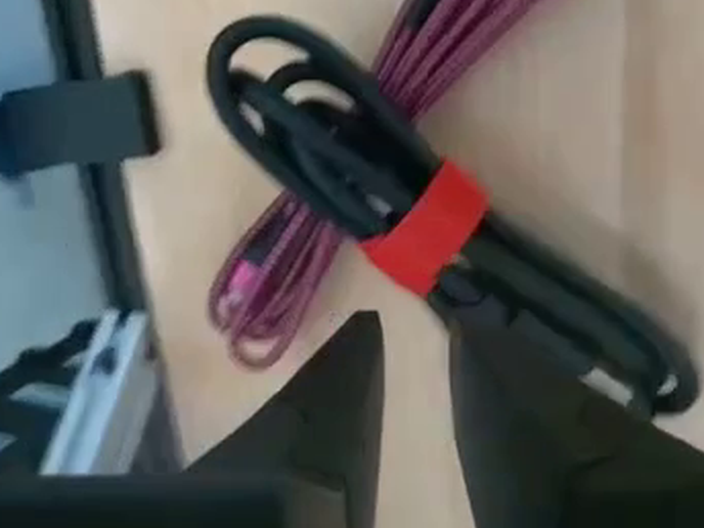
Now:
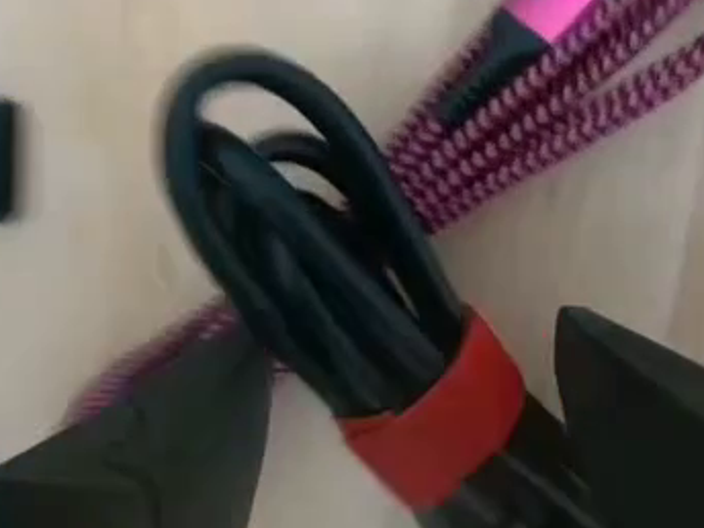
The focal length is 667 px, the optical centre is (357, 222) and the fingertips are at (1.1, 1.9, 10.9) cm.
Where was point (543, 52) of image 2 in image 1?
out of view
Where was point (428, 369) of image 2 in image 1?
[404, 207]
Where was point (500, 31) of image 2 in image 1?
out of view
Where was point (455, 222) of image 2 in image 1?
[435, 93]
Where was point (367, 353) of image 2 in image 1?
[368, 203]
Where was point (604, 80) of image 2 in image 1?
out of view
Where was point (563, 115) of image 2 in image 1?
[491, 5]
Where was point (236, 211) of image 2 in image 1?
[272, 128]
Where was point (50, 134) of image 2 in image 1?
[169, 87]
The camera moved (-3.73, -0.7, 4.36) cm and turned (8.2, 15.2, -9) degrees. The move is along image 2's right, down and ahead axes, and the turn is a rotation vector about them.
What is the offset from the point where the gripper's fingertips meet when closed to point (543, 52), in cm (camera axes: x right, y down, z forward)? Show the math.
Same point in image 1: out of view, so can't triangulate
Depth by eye ≈ 10.4 cm
Right of the camera = (x − centre x) × depth / focal length = (543 − 357) × 10.4 / 667 = 2.9 cm
Down from the camera = (y − centre y) × depth / focal length = (52 − 222) × 10.4 / 667 = -2.7 cm
From the fingertips = (right, down, depth) − fingertips = (2.9, -2.7, 10.4) − (1.1, 1.9, 10.9) = (1.8, -4.6, -0.5) cm
Between the fingers? no
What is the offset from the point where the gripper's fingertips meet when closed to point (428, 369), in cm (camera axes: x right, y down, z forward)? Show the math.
Same point in image 1: (404, 207)
Lens distortion: small
Corrected for the turn = (404, 207) rotated by (-8.2, -15.2, 9) degrees = (220, 297)
Disparity in x = 220 − 428 = -208 px
Pixels from centre = 220 − 357 = -137 px
Depth = (focal length × move right − pixels from centre × move ahead) / disparity = (667 × (-3.73) − (-137) × 4.36) / (-208) = (-2487.91 − (-597.32)) / (-208) = -1890.59 / (-208) = 9.1 cm
Right of the camera = (x − centre x) × depth / focal length = (428 − 357) × 9.1 / 667 = 1.0 cm
Down from the camera = (y − centre y) × depth / focal length = (369 − 222) × 9.1 / 667 = 2.0 cm
From the fingertips = (right, down, depth) − fingertips = (1.0, 2.0, 9.1) − (1.1, 1.9, 10.9) = (-0.1, 0.1, -1.8) cm
Between the fingers? yes
